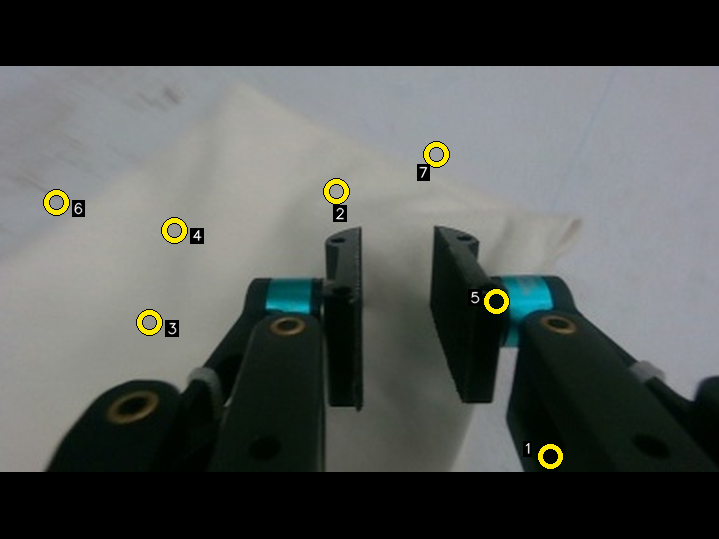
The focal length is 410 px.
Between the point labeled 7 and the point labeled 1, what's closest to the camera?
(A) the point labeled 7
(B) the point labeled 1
B
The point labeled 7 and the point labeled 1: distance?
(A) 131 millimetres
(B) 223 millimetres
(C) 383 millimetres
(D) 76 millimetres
A
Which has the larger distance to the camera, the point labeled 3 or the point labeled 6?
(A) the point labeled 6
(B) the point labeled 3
A
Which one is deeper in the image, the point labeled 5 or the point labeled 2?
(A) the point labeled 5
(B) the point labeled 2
B
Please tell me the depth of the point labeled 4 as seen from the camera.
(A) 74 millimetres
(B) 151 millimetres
B
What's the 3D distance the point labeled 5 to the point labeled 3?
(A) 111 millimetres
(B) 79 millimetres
A
